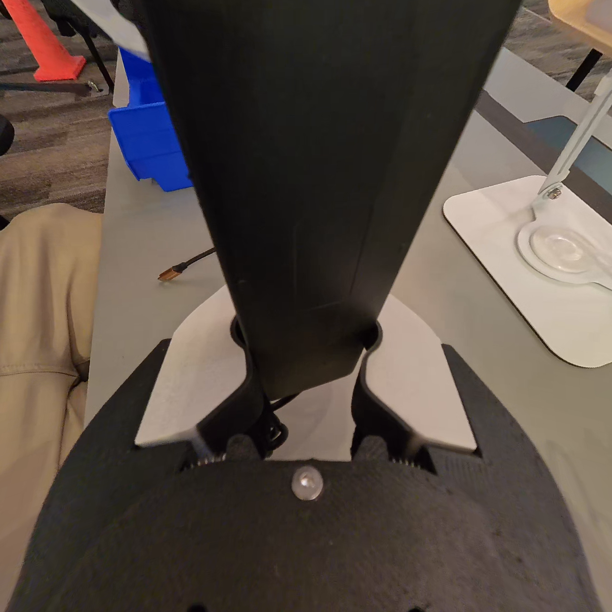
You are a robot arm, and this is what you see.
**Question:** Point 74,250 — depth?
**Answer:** Looks like 0.315 m.

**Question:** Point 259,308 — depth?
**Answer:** Looks like 0.072 m.

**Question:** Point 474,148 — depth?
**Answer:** Looks like 0.374 m.

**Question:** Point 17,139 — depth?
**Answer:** Looks like 1.583 m.

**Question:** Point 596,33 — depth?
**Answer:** Looks like 0.178 m.

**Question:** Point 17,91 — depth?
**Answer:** Looks like 1.877 m.

